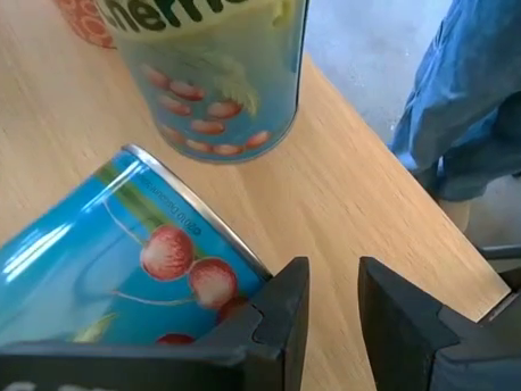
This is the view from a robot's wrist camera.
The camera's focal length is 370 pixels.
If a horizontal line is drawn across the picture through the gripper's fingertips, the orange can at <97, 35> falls above it.
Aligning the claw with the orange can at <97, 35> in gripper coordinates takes 4.1 in left and 2.9 in up.
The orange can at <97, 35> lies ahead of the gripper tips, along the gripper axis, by 3.5 in.
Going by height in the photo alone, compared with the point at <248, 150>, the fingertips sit lower.
